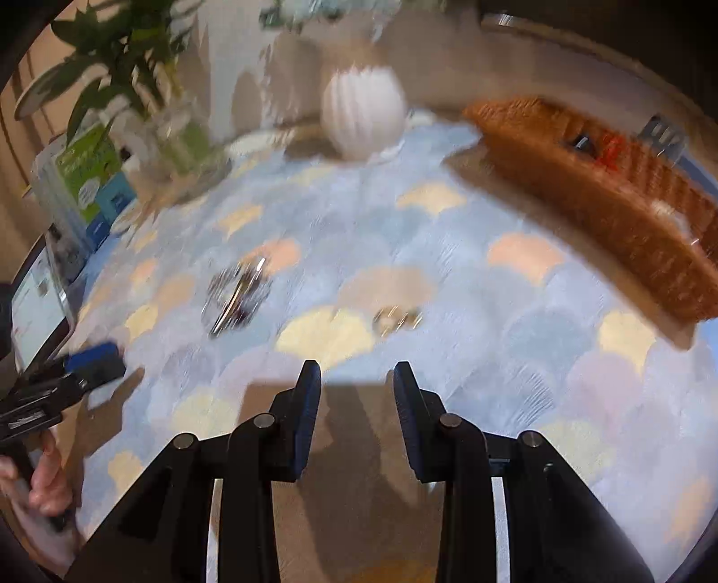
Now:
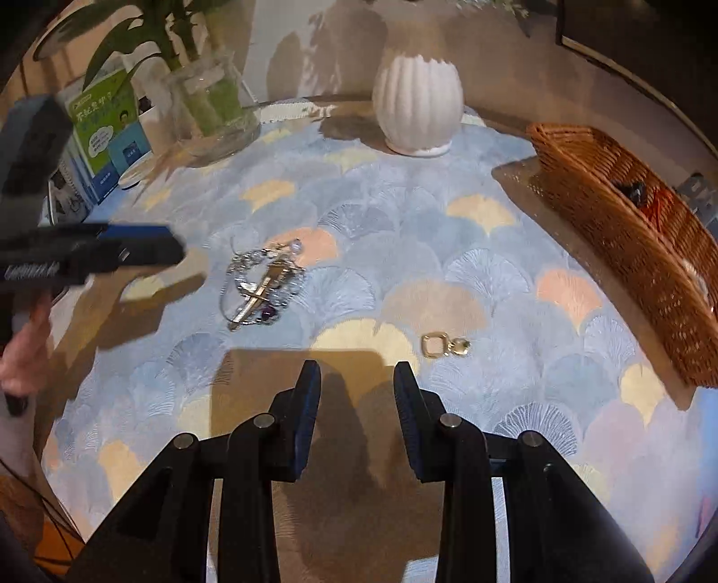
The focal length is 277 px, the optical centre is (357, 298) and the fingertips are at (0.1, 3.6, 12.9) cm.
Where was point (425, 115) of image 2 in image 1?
[368, 123]
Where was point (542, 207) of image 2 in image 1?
[492, 184]
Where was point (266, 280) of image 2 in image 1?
[238, 292]
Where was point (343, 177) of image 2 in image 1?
[303, 194]
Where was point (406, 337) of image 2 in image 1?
[359, 320]
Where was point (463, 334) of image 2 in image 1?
[414, 309]
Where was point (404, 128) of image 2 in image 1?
[352, 139]
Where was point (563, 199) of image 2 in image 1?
[512, 171]
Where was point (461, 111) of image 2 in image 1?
[407, 113]
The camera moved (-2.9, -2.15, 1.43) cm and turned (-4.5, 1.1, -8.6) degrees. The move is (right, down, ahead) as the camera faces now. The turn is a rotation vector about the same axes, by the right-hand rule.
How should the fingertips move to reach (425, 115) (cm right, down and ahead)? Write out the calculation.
Match in image 1: (368, 123)
Lens distortion: too large to triangulate
Depth by eye ≈ 20.7 cm
Right of the camera ≈ 6.2 cm
Down from the camera ≈ -16.7 cm
Offset = (right, down, depth) - fingertips = (6.2, -16.7, 20.7) - (0.1, 3.6, 12.9) = (6.1, -20.3, 7.8) cm
Between the fingers? no
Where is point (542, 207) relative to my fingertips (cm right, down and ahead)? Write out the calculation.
Match in image 1: (492, 184)
Lens distortion: too large to triangulate
Depth by eye ≈ 19.9 cm
Right of the camera ≈ 16.7 cm
Down from the camera ≈ -8.2 cm
Offset = (right, down, depth) - fingertips = (16.7, -8.2, 19.9) - (0.1, 3.6, 12.9) = (16.6, -11.8, 7.0) cm
Between the fingers? no
